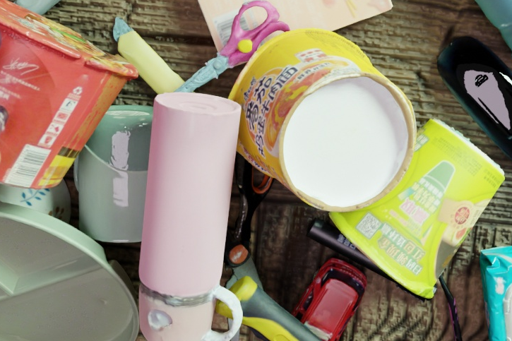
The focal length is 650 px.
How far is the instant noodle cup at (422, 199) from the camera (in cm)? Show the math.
Edges: (478, 148), (375, 263)
Physical span across the line of sight ≈ 13.2 cm
Span in pixels = √((478 − 375)² + (263 − 148)²) = 154 px
Distance from the camera = focal length × physical span ÷ span in pixels = 650 × 13.2 ÷ 154 = 55.7 cm
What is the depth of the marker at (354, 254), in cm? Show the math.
Edges: (306, 233), (425, 298)
Physical span across the line of sight ≈ 12.7 cm
Span in pixels = √((425 − 306)² + (298 − 233)²) = 136 px
Distance from the camera = focal length × physical span ÷ span in pixels = 650 × 12.7 ÷ 136 = 60.7 cm
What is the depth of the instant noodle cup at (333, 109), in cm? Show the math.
Edges: (244, 65), (403, 176)
Physical span across the line of sight ≈ 15.5 cm
Span in pixels = √((403 − 244)² + (176 − 65)²) = 194 px
Distance from the camera = focal length × physical span ÷ span in pixels = 650 × 15.5 ÷ 194 = 51.9 cm
